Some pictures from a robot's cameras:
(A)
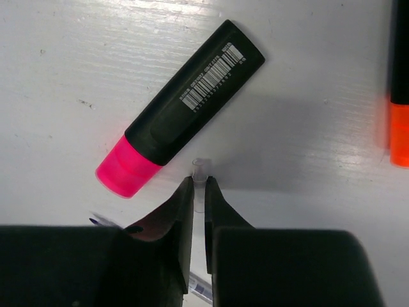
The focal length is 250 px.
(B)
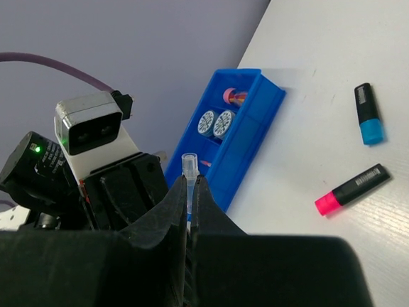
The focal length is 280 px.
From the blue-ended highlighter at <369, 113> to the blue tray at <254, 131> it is 224mm.
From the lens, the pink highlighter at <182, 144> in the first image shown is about 126mm away.
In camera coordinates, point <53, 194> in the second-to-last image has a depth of 167mm.
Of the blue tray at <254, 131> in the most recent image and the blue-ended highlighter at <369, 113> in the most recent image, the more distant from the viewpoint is the blue tray.
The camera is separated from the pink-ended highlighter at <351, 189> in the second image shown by 382mm.
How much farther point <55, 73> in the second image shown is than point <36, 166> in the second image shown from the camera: 401mm.
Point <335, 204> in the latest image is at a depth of 392mm.
